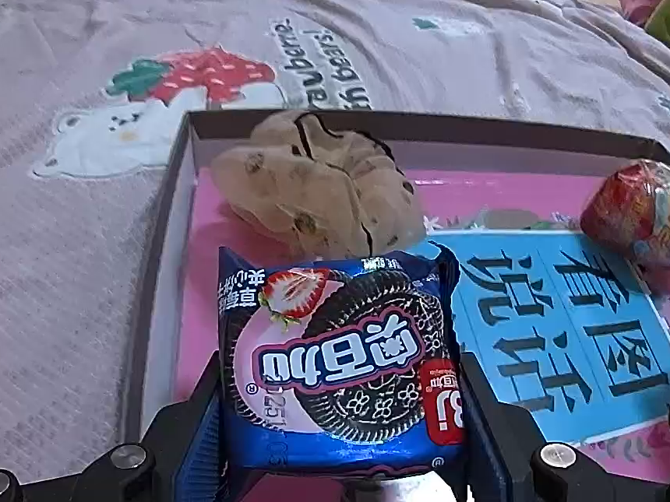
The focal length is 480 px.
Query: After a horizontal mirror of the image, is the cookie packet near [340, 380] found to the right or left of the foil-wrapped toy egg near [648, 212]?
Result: right
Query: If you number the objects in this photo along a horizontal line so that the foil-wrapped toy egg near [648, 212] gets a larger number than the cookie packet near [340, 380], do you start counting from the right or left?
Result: left
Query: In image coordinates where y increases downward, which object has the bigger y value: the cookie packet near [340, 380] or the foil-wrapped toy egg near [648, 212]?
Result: the cookie packet
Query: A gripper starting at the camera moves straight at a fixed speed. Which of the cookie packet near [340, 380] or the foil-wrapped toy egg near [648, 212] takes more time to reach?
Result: the foil-wrapped toy egg
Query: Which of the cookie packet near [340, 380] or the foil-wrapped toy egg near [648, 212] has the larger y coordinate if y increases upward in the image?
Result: the foil-wrapped toy egg
